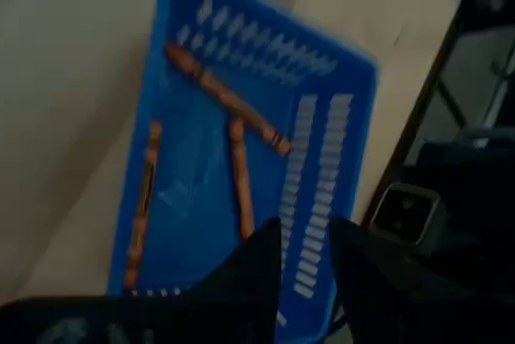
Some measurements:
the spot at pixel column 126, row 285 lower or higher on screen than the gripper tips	Lower
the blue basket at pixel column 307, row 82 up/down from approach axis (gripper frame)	Up: 0.044 m
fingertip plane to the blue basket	0.095 m
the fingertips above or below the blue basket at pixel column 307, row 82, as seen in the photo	Below
